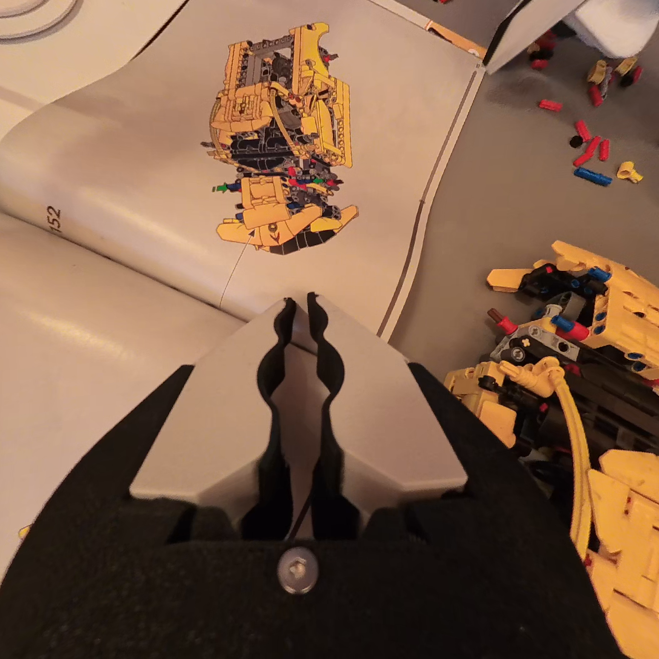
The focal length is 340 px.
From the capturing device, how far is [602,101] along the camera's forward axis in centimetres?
26.2

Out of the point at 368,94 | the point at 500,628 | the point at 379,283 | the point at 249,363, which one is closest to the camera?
the point at 500,628

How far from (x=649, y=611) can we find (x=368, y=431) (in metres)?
0.118

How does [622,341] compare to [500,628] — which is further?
[622,341]

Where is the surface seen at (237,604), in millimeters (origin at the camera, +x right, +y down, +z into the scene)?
(-13, 37, 45)

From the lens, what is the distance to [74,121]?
0.150 m

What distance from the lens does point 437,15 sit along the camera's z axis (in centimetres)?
25.5

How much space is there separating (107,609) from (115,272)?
137 mm

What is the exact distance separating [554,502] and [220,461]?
140mm

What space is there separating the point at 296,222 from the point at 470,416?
4.71 inches

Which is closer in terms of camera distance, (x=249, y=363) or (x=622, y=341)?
(x=249, y=363)

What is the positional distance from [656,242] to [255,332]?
28.4 centimetres

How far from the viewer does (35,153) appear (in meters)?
0.140

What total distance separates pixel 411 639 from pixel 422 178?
22.2 centimetres

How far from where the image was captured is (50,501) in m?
0.058

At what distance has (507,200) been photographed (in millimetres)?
228

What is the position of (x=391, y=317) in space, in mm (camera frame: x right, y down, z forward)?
(28, -5, 161)

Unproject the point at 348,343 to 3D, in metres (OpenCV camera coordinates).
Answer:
(0.006, 0.004, 0.105)

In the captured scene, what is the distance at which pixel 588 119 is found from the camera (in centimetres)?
26.1

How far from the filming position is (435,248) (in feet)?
0.686

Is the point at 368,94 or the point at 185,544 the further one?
the point at 368,94

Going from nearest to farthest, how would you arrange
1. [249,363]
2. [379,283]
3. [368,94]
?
[249,363]
[379,283]
[368,94]

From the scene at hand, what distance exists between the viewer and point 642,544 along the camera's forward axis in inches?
4.63
